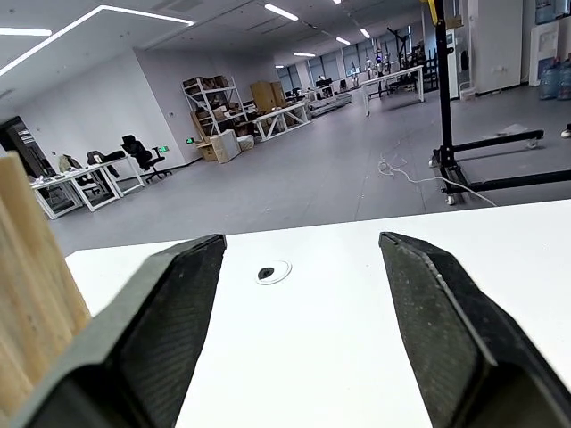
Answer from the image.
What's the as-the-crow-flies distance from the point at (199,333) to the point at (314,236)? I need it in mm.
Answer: It comes to 396 millimeters.
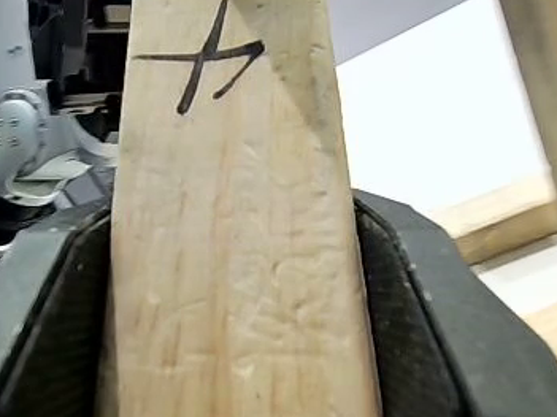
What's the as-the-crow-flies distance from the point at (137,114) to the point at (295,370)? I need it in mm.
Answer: It comes to 53 millimeters.
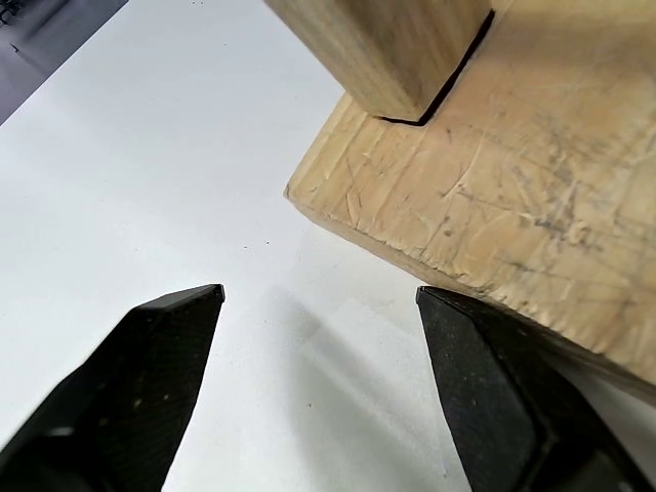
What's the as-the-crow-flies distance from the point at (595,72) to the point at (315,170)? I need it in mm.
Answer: It comes to 88 millimeters.
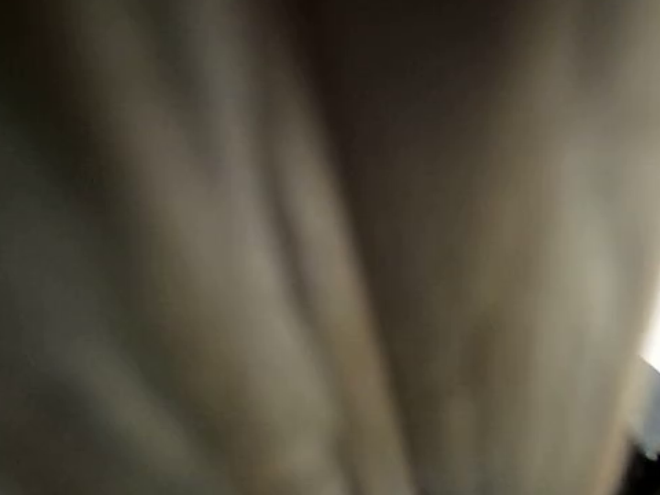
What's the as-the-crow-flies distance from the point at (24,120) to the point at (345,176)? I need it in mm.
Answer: It comes to 63 millimeters.
